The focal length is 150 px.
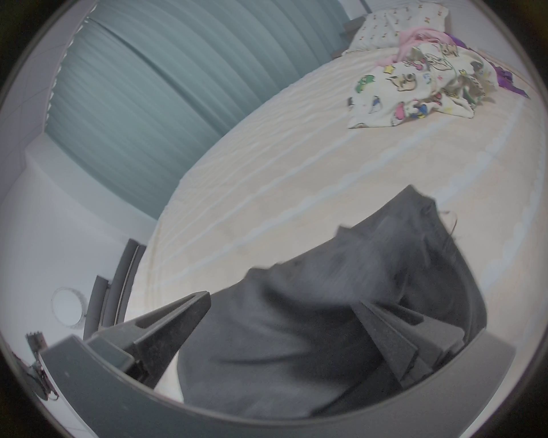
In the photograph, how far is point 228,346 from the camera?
115 millimetres

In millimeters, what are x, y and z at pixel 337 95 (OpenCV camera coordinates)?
(163, -314, 289)

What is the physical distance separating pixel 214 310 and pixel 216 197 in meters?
0.275

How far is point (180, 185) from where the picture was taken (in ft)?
3.185

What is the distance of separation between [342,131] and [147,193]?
2.278m

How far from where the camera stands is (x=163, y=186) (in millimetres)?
1580

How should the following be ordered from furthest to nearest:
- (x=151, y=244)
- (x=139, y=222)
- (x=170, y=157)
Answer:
(x=139, y=222), (x=170, y=157), (x=151, y=244)

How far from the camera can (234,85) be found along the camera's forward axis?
95.9cm

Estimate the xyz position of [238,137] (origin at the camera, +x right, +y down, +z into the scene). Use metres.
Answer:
(-0.161, -0.373, 0.616)

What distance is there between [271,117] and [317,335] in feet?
2.039

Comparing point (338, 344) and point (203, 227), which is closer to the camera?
point (338, 344)

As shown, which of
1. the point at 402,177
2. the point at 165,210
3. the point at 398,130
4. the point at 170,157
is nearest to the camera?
the point at 402,177

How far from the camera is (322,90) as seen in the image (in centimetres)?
37.3

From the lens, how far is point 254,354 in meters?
0.098

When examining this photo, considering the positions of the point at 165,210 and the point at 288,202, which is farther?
the point at 165,210

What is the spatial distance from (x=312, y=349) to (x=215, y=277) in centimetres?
16.8

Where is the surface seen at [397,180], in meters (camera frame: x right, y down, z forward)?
(0.122, -0.039, 0.118)

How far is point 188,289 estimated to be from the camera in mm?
231

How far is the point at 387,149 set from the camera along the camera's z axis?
0.459ft

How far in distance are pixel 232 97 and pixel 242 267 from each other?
1437mm

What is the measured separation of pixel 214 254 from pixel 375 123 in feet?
1.060

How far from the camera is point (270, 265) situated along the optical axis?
159 mm

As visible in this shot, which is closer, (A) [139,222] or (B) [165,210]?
(B) [165,210]
